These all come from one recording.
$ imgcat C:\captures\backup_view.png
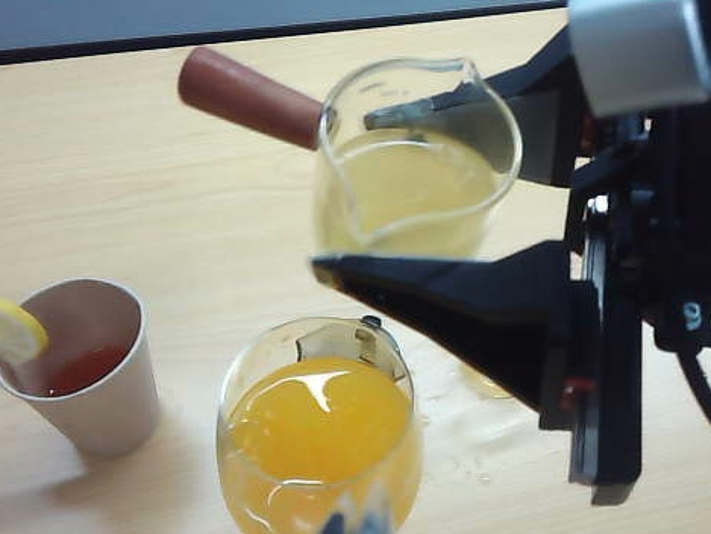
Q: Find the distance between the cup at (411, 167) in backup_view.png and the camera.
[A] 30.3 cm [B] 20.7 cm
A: B
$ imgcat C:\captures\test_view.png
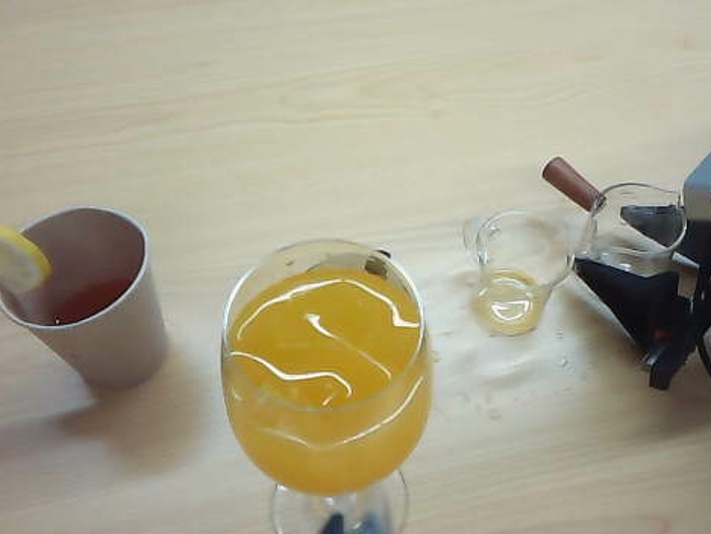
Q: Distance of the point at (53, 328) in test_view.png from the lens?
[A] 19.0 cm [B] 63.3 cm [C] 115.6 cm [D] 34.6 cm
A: D
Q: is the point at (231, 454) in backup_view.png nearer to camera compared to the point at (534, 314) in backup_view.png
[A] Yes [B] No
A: B
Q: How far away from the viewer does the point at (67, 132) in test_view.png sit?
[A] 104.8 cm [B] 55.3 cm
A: B
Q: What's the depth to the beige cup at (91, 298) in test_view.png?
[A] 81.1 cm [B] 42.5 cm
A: B
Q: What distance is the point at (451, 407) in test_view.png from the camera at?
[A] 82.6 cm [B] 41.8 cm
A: B
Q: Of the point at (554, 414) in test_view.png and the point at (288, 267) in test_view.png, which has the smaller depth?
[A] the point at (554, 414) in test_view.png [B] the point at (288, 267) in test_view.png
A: B
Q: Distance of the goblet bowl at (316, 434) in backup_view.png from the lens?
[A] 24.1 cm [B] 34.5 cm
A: A
